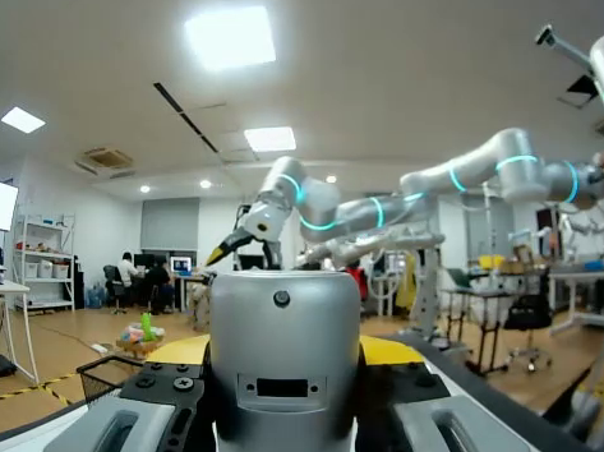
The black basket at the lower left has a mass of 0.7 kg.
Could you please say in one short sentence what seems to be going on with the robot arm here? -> The robot arm seems to be idle or held in position, as its gripper isn't clearly handling anything.
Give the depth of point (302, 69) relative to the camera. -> 2.10 m
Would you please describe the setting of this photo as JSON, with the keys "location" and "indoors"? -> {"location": "robotics lab or workshop", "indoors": true}
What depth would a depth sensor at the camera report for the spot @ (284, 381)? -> 0.07 m
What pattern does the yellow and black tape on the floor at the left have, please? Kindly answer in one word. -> Striped
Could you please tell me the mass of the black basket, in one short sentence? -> The black basket has a mass of 0.7 kg.
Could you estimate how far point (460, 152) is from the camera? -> 3.63 m
